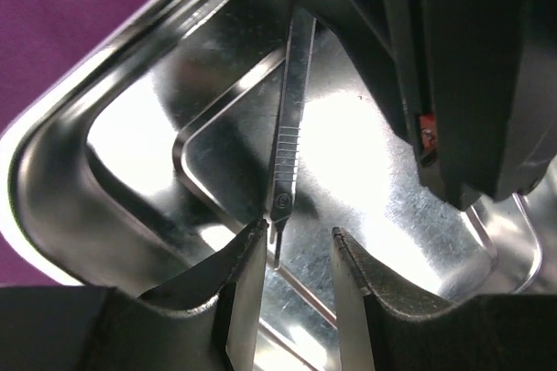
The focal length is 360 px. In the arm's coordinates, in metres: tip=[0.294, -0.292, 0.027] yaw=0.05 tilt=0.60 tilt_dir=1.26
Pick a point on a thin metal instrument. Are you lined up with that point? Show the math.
Thin metal instrument: pixel (302, 26)
Going straight down, the gripper lands at: (292, 220)
Gap right in the picture ≈ 0.002 m
Gap up in the picture ≈ 0.079 m
Picture right, in the arm's axes = (cos(yaw), sin(yaw)) = (cos(0.05), sin(0.05)) = (0.999, 0.050)
Picture up, in the arm's axes = (-sin(yaw), cos(yaw)) = (-0.050, 0.999)
Move = gap right × picture right + gap up × picture up = 0.002 × (0.999, 0.050) + 0.079 × (-0.050, 0.999) = (-0.002, 0.079) m
New position = tip + move = (0.294, -0.292) + (-0.002, 0.079) = (0.292, -0.213) m
Distance to move = √((-0.002)² + 0.079²) = 0.079 m
Lined up (within 0.02 m)? 0.079 ≥ 0.02, so no
